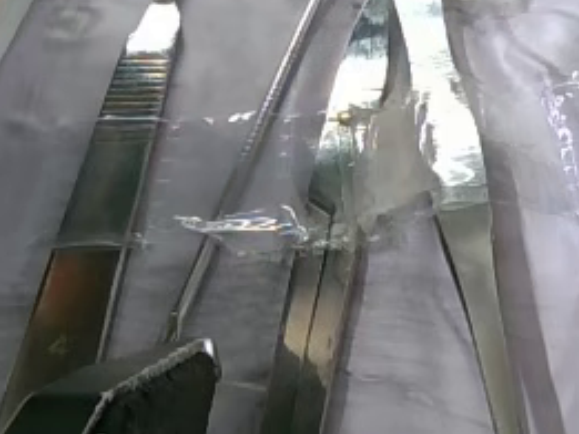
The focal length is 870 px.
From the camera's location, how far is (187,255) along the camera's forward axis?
0.125m

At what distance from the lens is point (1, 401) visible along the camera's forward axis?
0.367ft

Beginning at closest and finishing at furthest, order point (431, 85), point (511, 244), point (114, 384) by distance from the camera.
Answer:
point (114, 384)
point (511, 244)
point (431, 85)

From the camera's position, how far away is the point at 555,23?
0.149m

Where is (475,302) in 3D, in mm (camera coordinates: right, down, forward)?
(24, 11, 108)

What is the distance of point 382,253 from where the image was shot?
0.385 feet

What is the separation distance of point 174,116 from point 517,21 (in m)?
0.061

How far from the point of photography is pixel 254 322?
0.113 m

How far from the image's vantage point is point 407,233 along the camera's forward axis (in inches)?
4.70

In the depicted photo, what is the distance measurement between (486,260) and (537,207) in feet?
0.040

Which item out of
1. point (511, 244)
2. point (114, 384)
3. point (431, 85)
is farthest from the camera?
point (431, 85)

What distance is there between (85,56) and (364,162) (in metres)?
0.062

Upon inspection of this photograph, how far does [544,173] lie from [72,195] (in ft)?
0.232

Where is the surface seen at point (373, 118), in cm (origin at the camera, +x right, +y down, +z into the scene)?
(1.4, -1.6, 14.0)

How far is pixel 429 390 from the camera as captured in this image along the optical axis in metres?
0.100

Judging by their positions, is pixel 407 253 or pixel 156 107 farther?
pixel 156 107

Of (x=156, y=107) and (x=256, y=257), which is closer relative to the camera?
(x=256, y=257)

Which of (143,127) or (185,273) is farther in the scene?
(143,127)

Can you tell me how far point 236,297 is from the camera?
0.117m

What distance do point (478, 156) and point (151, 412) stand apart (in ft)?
0.213

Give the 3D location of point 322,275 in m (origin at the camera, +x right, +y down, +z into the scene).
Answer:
(0.005, 0.008, 0.116)

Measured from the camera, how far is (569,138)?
0.127m

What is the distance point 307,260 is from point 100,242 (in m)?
0.031
